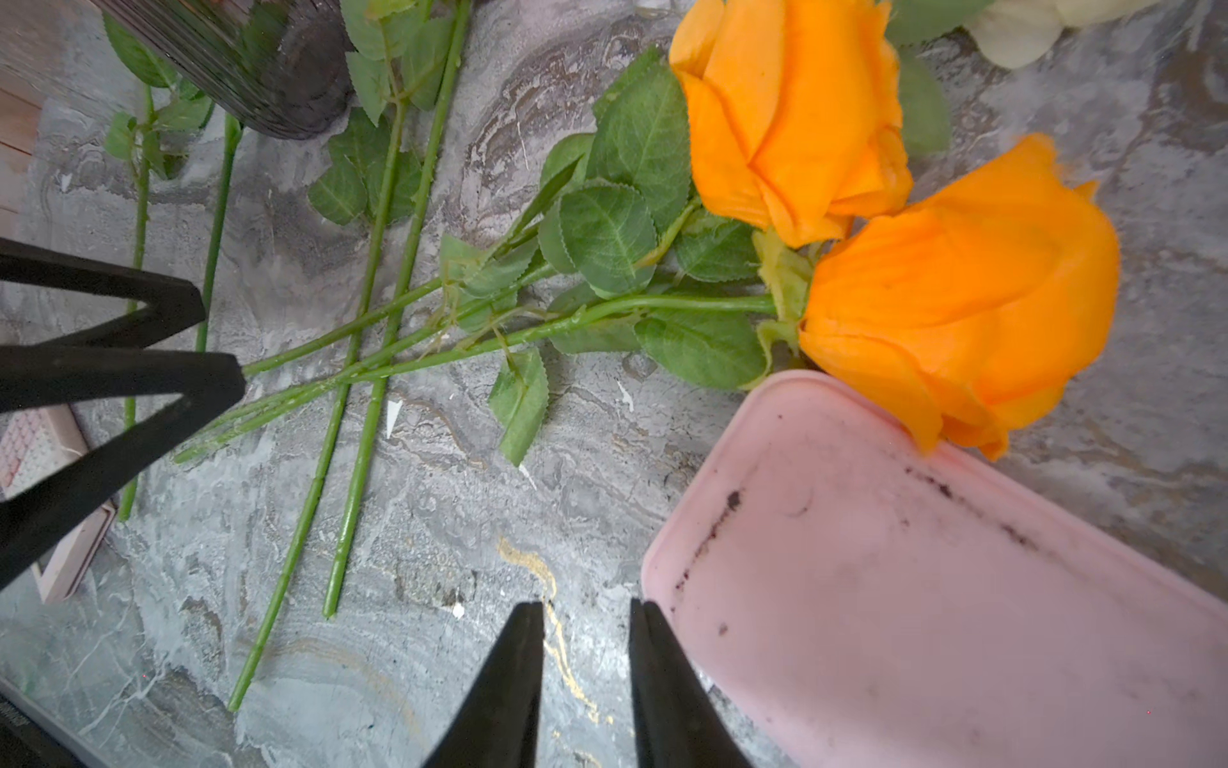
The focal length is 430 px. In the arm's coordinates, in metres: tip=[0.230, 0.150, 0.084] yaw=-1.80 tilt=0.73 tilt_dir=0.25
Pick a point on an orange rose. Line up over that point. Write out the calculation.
Orange rose: at (957, 318)
Where the gripper would land: (648, 573)
Error right in the picture ≈ 0.078 m
Error up in the picture ≈ 0.062 m
Picture right, in the arm's axes = (cos(yaw), sin(yaw)) = (cos(-1.80), sin(-1.80)) = (-0.227, -0.974)
Picture up, in the arm's axes = (-sin(yaw), cos(yaw)) = (0.974, -0.227)
Move = error right · picture right + error up · picture up = 0.078 · (-0.227, -0.974) + 0.062 · (0.974, -0.227) = (0.043, -0.090) m
Target = tip + move = (0.230, 0.150) + (0.043, -0.090) = (0.273, 0.060) m
Distance to move = √(0.043² + (-0.090)²) = 0.100 m
Already lined up (within 0.02 m)? 0.100 ≥ 0.02, so no
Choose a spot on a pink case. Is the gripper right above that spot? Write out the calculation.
Pink case: at (905, 612)
Where the gripper would land: (648, 573)
Error right in the picture ≈ 0.068 m
Error up in the picture ≈ -0.003 m
Picture right, in the arm's axes = (cos(yaw), sin(yaw)) = (cos(-1.80), sin(-1.80)) = (-0.227, -0.974)
Picture up, in the arm's axes = (-sin(yaw), cos(yaw)) = (0.974, -0.227)
Move = error right · picture right + error up · picture up = 0.068 · (-0.227, -0.974) + (-0.003) · (0.974, -0.227) = (-0.018, -0.066) m
Target = tip + move = (0.230, 0.150) + (-0.018, -0.066) = (0.212, 0.084) m
Distance to move = √((-0.018)² + (-0.066)²) = 0.068 m
Lined up (within 0.02 m)? 0.068 ≥ 0.02, so no
